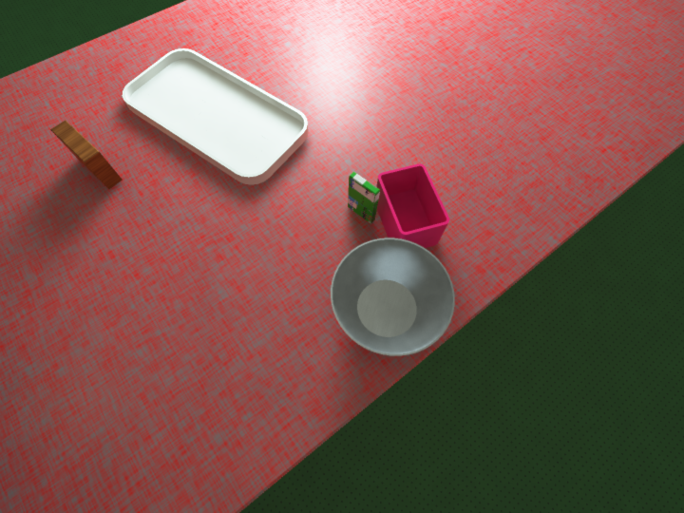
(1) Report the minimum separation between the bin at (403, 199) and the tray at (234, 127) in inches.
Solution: 4.6 inches.
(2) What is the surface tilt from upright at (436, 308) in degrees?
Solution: 31°.
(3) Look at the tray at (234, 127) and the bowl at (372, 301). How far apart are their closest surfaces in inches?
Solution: 6.0 inches.
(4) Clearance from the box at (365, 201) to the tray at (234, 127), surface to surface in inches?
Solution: 3.8 inches.
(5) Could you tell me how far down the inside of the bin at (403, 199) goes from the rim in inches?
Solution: 1.7 inches.
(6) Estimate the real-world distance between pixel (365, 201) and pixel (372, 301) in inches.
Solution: 4.0 inches.
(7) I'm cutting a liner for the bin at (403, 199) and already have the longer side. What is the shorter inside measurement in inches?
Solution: 1.8 inches.
